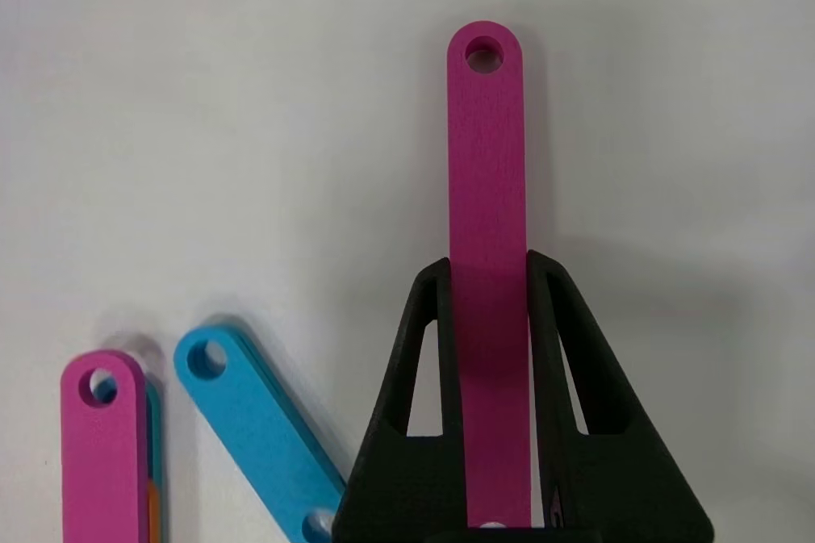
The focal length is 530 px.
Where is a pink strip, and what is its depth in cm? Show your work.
Location: (101, 428)
Opposite edges: (62, 462), (146, 460)
Apparent span = √((146 − 62)² + (462 − 460)²) = 84 px
Actual span ≈ 2.0 cm
Distance from the camera = focal length × actual span / apparent span = 530 × 2.0 / 84 = 12.6 cm
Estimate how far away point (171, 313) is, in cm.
13.8
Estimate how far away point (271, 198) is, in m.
0.135
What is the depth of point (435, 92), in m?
0.132
